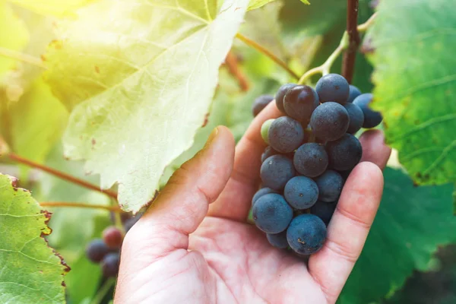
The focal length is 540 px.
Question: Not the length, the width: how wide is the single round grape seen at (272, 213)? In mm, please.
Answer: About 17 mm.

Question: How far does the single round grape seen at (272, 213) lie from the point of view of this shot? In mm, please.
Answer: About 227 mm.

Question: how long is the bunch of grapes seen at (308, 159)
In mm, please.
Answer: About 77 mm.

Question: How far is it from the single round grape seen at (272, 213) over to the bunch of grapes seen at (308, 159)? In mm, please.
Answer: About 28 mm.

